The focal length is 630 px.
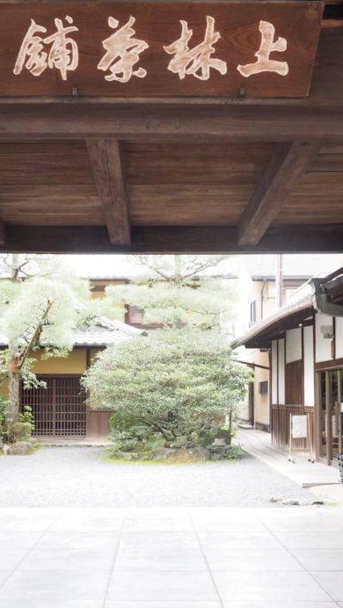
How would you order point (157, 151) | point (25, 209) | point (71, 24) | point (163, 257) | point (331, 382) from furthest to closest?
point (163, 257) → point (331, 382) → point (25, 209) → point (157, 151) → point (71, 24)

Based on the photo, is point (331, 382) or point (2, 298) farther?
point (2, 298)

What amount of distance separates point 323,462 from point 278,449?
336cm

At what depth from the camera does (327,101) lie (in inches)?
131

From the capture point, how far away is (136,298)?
15.7 meters

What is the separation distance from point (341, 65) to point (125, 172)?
6.15ft

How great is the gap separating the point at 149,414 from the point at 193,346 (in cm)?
183

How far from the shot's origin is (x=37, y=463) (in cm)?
1338

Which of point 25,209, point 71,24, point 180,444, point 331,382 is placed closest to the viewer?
point 71,24

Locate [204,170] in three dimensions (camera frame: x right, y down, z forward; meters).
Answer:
(0.24, -0.98, 4.78)

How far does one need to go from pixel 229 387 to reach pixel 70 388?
6706 millimetres

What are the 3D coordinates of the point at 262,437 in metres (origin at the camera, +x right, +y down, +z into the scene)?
(2.82, 4.15, 19.37)

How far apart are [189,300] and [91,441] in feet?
18.0

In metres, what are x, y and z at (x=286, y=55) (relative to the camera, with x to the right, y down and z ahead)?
(0.53, -1.15, 3.08)

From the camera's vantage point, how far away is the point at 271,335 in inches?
628

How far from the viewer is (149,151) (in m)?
4.43

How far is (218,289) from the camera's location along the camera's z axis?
1643 centimetres

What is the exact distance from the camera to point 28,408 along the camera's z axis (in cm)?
1739

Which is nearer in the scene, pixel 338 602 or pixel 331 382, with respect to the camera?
pixel 338 602

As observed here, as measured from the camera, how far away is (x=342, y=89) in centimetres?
332

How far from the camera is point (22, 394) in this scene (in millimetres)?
18594

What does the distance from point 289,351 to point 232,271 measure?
10.9 m

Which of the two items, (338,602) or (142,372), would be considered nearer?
(338,602)
